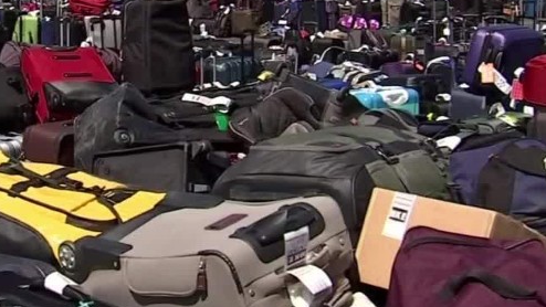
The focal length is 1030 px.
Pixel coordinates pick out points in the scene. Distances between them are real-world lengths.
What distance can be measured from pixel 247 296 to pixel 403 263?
485 mm

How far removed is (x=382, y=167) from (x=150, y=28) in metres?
3.82

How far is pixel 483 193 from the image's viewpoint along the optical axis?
14.9 ft

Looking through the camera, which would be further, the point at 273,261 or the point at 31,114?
the point at 31,114

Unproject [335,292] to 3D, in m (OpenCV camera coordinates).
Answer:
(0.20, 0.46, 3.53)

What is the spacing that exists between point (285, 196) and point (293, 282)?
2.45ft

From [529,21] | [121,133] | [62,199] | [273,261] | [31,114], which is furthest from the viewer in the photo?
[529,21]

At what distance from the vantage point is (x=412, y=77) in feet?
26.6

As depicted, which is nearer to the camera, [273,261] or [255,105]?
[273,261]

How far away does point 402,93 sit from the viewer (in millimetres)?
7485

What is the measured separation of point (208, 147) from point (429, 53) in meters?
5.19

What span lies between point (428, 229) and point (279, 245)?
511 mm

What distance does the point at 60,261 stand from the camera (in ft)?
11.9

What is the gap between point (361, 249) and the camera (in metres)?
3.85

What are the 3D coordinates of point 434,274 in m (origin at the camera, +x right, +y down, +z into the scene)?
(0.47, 0.35, 3.12)

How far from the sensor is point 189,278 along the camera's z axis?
3171mm

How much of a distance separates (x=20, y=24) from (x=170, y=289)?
34.3ft

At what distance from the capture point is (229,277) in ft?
10.3

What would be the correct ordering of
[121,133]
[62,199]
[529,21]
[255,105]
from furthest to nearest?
[529,21], [255,105], [121,133], [62,199]

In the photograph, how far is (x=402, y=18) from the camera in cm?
1720

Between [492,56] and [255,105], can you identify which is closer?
[255,105]

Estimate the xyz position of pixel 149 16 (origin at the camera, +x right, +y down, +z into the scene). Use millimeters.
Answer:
(-915, -1026, 7618)

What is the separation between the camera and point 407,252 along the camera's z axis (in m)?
3.27
